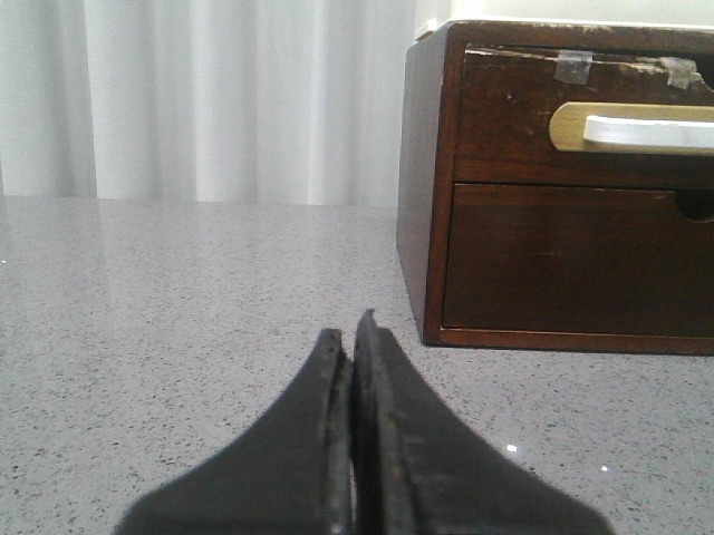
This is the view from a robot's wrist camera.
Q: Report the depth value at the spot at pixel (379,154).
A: Estimated at 30.8 in.
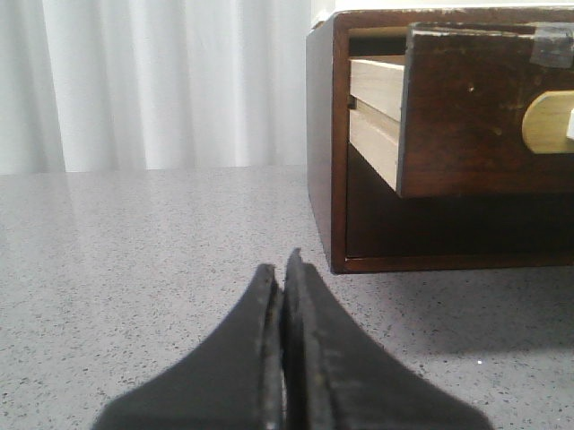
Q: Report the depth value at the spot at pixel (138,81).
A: Estimated at 29.1 in.
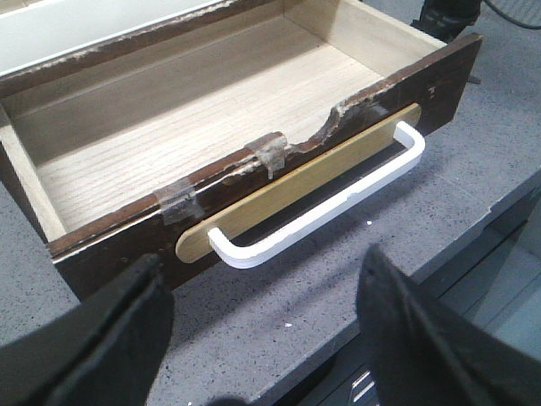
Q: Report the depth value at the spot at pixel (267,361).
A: Estimated at 14.0 in.
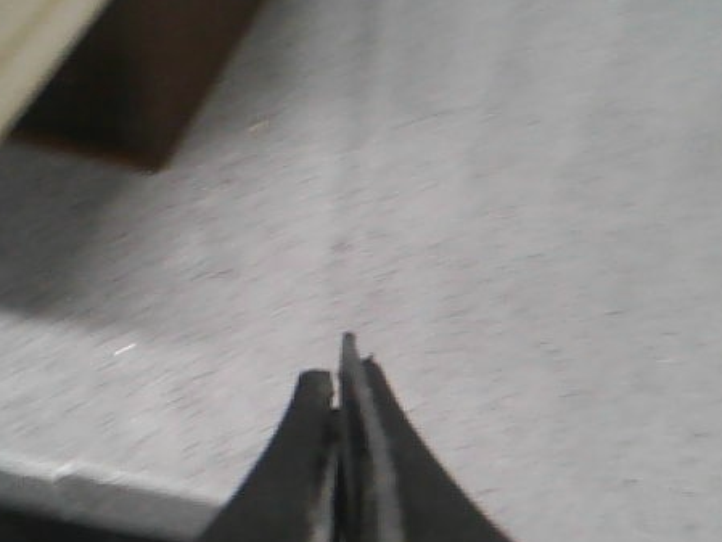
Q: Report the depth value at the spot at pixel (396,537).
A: Estimated at 2.9 in.
